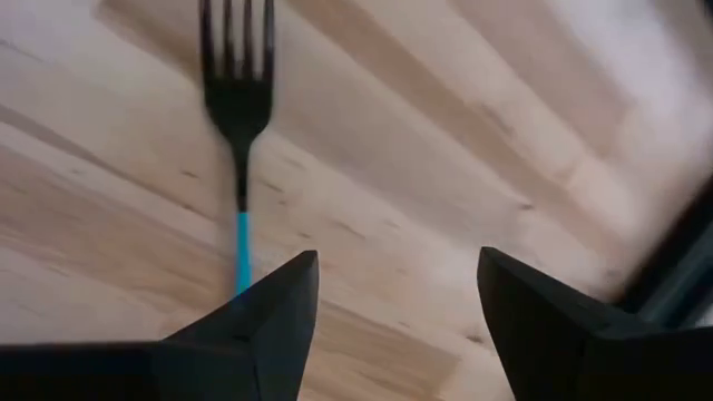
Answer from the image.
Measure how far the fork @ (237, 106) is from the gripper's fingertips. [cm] 9.0
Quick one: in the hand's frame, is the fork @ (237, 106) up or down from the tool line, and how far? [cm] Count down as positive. -4.0
